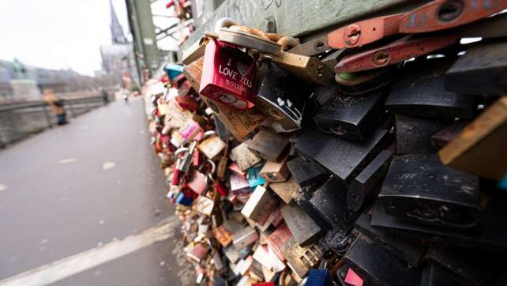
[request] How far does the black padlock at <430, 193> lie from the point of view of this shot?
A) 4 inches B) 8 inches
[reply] A)
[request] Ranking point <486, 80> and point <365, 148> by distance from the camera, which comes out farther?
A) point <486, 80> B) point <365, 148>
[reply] B)
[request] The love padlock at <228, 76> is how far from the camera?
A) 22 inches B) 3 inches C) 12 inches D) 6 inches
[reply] D)
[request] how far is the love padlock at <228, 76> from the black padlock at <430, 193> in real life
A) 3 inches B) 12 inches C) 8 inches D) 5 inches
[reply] D)
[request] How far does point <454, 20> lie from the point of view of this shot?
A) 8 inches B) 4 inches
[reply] B)
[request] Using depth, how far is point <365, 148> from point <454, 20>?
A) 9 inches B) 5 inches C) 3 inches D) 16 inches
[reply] C)
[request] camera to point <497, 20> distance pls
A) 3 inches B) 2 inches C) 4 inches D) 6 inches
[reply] C)
